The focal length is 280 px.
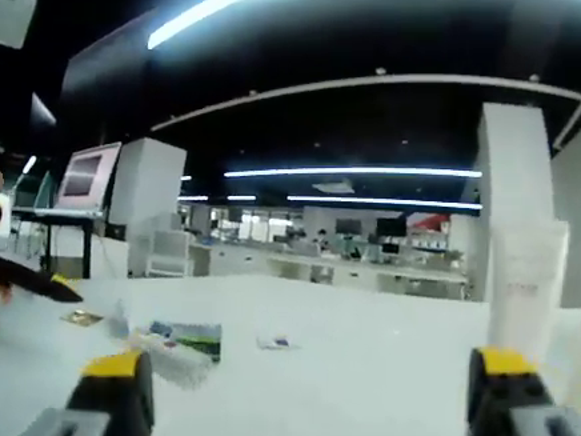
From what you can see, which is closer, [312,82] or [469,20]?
[469,20]

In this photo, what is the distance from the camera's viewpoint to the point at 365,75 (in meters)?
2.60

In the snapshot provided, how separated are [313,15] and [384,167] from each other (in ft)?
10.87

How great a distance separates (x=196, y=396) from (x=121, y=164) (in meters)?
5.59

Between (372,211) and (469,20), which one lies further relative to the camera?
(372,211)

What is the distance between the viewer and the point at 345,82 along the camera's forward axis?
8.908ft

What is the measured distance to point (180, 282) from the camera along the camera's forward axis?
83.7 centimetres

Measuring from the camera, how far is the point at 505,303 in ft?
0.42

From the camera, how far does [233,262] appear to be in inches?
121.89

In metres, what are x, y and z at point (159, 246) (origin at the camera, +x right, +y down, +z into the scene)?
(-1.511, 0.304, 2.955)

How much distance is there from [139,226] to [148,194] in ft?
1.97

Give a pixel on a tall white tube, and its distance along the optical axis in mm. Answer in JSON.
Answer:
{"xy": [528, 275], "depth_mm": 124}

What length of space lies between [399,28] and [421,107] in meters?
1.26

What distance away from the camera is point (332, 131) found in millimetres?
4046

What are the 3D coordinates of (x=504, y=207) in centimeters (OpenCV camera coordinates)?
(201.0, -13.1, 207.9)

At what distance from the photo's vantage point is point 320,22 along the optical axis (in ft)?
6.62

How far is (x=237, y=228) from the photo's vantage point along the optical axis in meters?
5.29

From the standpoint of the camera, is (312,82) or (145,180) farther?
(145,180)
